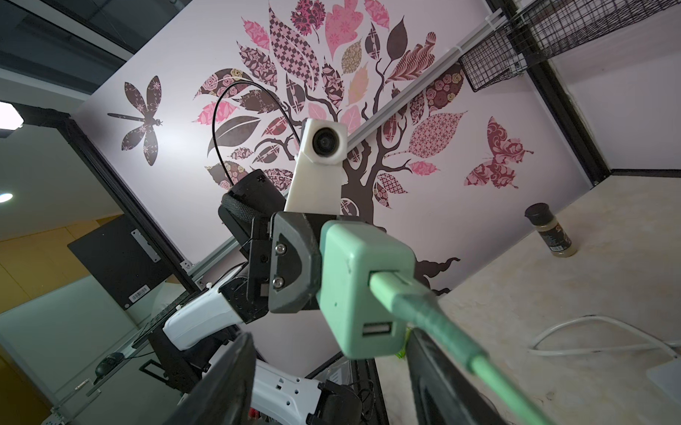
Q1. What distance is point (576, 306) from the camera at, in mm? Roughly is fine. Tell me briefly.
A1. Roughly 435 millimetres.

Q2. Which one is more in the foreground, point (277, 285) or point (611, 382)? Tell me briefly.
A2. Point (277, 285) is nearer.

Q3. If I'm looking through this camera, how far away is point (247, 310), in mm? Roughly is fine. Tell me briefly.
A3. 311 millimetres or so.

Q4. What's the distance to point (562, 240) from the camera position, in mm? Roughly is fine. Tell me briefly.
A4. Point (562, 240) sits about 511 millimetres away.

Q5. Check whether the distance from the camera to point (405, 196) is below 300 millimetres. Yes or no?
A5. No

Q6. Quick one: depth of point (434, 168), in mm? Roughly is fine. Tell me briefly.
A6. Its depth is about 677 millimetres.

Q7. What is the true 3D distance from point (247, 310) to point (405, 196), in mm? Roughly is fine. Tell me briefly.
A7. About 502 millimetres.

